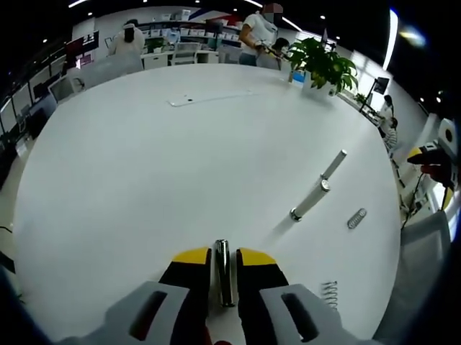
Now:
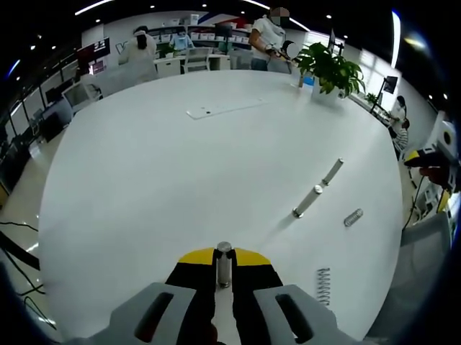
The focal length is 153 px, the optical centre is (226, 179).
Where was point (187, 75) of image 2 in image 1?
[172, 67]
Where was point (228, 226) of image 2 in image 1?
[211, 234]
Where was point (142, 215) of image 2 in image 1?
[106, 218]
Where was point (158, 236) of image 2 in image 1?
[123, 245]
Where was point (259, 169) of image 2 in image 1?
[248, 163]
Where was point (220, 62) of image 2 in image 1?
[208, 58]
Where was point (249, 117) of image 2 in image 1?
[236, 107]
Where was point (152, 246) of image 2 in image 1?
[117, 259]
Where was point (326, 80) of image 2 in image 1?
[318, 74]
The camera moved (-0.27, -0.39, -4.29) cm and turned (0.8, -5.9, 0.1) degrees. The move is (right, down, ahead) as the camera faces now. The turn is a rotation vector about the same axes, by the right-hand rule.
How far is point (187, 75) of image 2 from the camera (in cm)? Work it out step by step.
In image 1: (172, 67)
Lens distortion: too large to triangulate
Estimated depth: about 70.9 cm
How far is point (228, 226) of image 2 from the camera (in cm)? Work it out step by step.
In image 1: (211, 234)
Lens distortion: small
Without the rotation = (211, 234) rotated by (-0.8, 5.9, -0.1) degrees = (227, 236)
Parallax in y = 236 - 226 = 10 px
Pixels from centre = 236 - 179 = 57 px
Depth = (focal length * move down - pixels from centre * move ahead) / parallax = (153 * (-0.39) - 57 * (-4.29)) / 10 = (-59.67 - (-244.53)) / 10 = 184.86 / 10 = 18.5 cm
